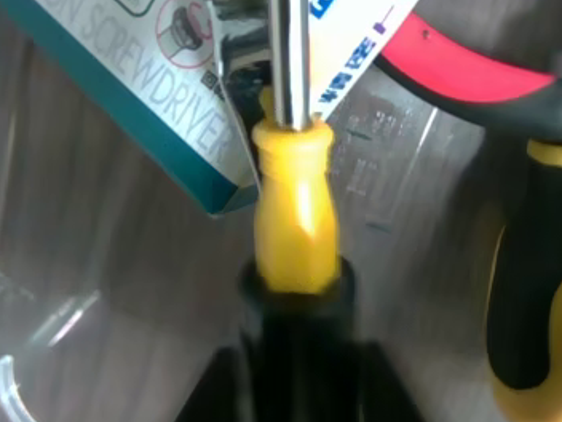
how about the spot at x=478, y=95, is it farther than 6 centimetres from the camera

Yep.

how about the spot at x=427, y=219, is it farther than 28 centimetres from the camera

Nope.

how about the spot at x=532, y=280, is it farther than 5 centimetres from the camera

Yep.

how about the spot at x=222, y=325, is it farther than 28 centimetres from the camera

Nope.

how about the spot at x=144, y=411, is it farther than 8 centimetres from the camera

Yep.

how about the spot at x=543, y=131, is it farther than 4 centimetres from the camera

Yep.

